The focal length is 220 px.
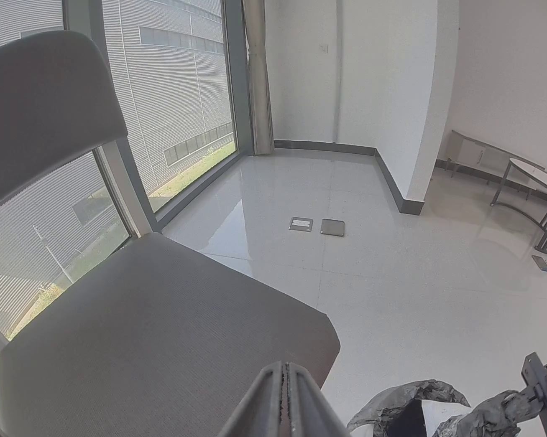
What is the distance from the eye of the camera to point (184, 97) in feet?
4.451

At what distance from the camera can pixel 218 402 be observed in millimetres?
133

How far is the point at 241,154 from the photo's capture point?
7.113ft

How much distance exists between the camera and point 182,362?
16.3 cm

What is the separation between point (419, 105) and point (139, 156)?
1.548 m

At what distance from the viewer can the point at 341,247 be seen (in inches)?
38.16

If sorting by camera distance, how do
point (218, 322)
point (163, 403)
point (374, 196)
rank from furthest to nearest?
point (374, 196) → point (218, 322) → point (163, 403)

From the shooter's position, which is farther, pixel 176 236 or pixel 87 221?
pixel 176 236

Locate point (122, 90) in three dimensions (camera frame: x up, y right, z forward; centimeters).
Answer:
(66.1, -73.4, 87.6)

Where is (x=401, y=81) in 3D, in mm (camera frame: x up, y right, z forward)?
(1026, 902, 1307)

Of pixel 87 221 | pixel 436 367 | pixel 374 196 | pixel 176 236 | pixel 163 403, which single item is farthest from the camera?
pixel 374 196

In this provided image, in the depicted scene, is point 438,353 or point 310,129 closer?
point 438,353

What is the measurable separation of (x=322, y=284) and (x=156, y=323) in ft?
2.242

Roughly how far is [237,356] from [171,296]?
0.114 meters

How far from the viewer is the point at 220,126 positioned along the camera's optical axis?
1882mm

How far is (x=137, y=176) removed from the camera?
869 millimetres

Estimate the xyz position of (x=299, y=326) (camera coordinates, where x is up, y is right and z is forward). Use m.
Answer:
(-0.106, 0.026, 0.194)

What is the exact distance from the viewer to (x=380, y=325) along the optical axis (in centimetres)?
61.8

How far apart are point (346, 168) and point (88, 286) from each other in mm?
1949

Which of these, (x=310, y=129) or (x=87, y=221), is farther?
(x=310, y=129)

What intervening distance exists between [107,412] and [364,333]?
2.270 ft

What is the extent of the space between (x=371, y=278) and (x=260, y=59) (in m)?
2.023

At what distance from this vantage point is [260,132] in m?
2.112
